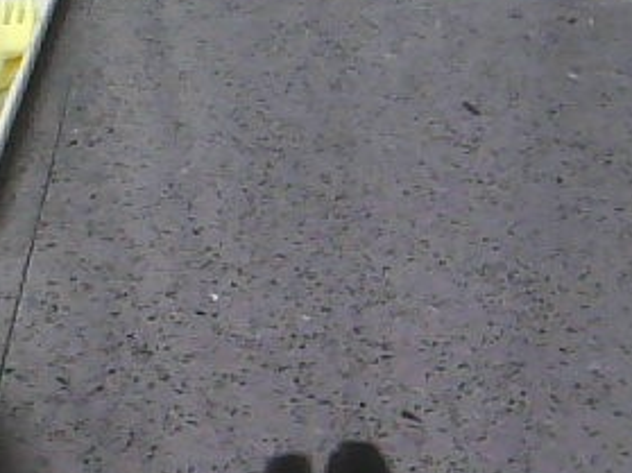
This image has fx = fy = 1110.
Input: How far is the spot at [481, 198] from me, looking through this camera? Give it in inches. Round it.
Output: approx. 17 inches
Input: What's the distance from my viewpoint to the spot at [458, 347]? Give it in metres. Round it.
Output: approx. 0.36 metres
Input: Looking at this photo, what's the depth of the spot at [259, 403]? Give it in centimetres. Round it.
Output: approx. 34 centimetres
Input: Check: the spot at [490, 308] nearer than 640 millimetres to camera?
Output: yes
